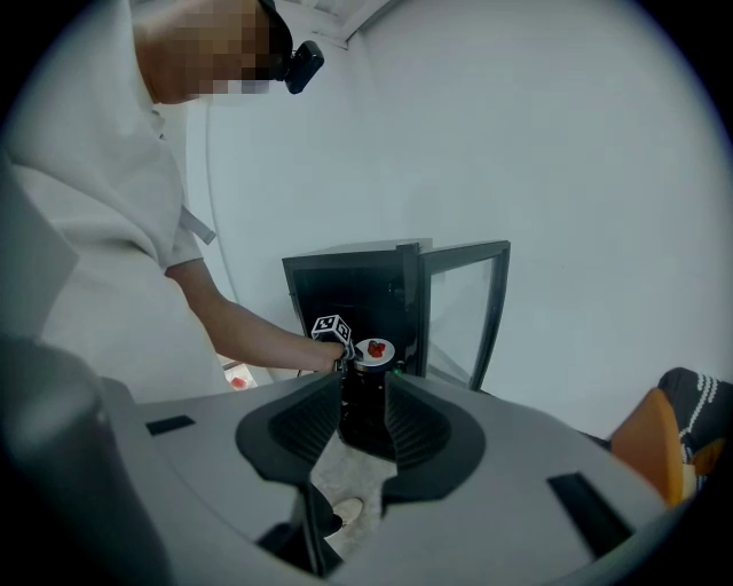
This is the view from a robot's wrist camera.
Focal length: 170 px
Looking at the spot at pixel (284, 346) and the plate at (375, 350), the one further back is the plate at (375, 350).
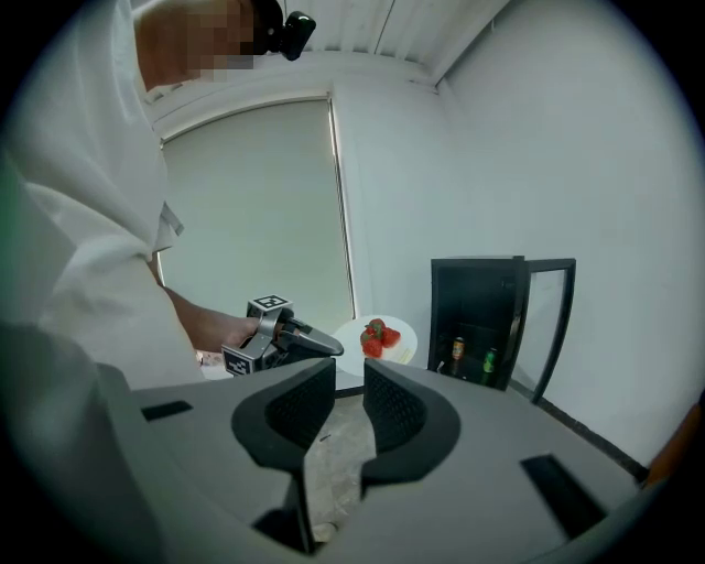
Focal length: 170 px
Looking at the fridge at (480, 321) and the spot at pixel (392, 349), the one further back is the fridge at (480, 321).
